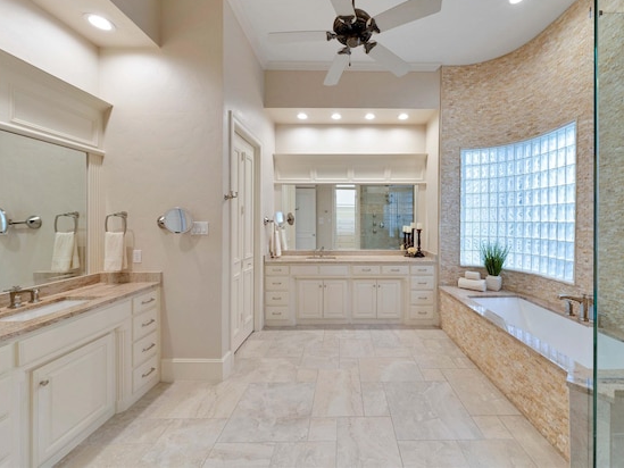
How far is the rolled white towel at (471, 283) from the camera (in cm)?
369.5
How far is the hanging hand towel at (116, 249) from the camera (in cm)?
245.7
